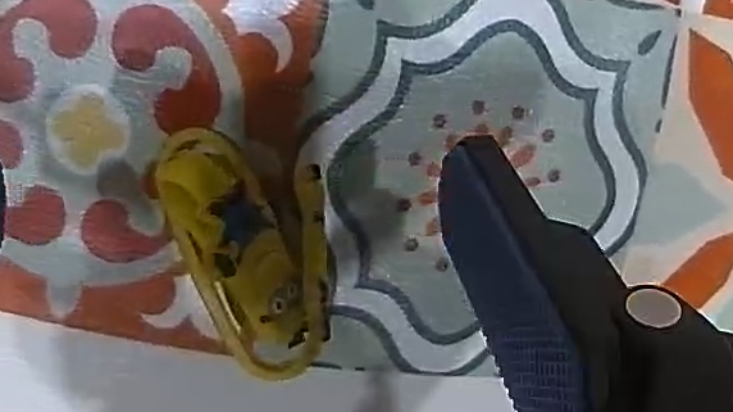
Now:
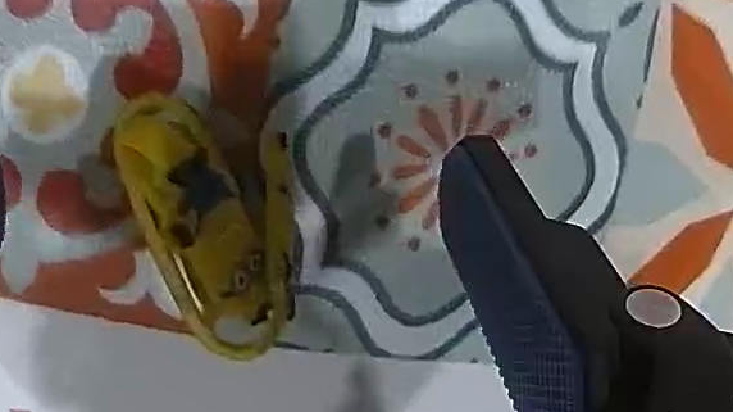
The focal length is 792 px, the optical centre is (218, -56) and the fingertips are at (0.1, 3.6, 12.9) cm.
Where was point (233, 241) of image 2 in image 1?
[272, 269]
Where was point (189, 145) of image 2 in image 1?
[228, 178]
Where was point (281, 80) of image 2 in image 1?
[314, 113]
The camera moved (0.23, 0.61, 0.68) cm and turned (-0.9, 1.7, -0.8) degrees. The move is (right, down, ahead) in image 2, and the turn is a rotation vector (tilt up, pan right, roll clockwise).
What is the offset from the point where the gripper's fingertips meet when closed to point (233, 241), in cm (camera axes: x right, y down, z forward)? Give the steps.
Match in image 1: (272, 269)
Lens distortion: too large to triangulate
Estimated depth ~ 14.1 cm
Right of the camera ~ 0.3 cm
Down from the camera ~ 5.5 cm
From the fingertips = (right, down, depth) - fingertips = (0.3, 5.5, 14.1) - (0.1, 3.6, 12.9) = (0.2, 1.9, 1.2) cm
Between the fingers? no
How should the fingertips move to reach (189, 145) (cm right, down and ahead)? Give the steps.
Match in image 1: (228, 178)
Lens distortion: too large to triangulate
Estimated depth ~ 14.4 cm
Right of the camera = (x - centre x) * depth / focal length = (189 - 218) * 14.4 / 792 = -0.5 cm
Down from the camera = (y - centre y) * depth / focal length = (145 - (-56)) * 14.4 / 792 = 3.7 cm
From the fingertips = (right, down, depth) - fingertips = (-0.5, 3.7, 14.4) - (0.1, 3.6, 12.9) = (-0.6, 0.1, 1.5) cm
Between the fingers? maybe
